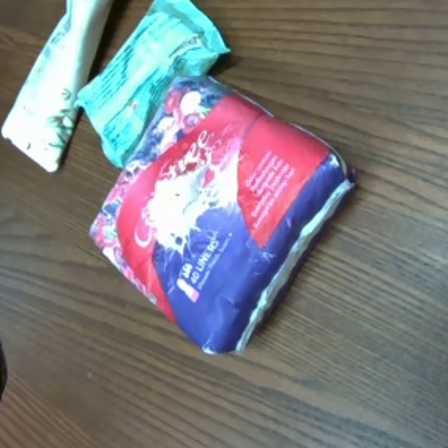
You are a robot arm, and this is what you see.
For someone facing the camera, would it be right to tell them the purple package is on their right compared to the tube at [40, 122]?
no

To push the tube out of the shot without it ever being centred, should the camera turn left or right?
right

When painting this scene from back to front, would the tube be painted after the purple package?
no

